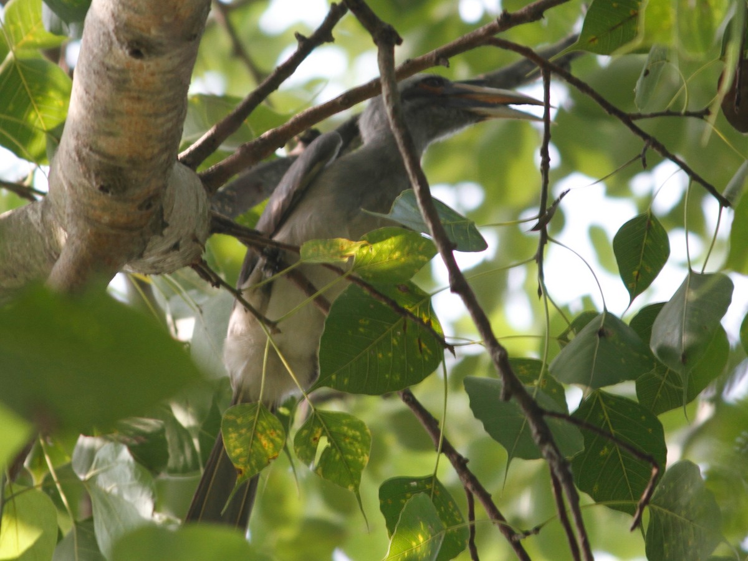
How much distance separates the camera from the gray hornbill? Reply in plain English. The gray hornbill appears at a camera distance of 91.3 cm.
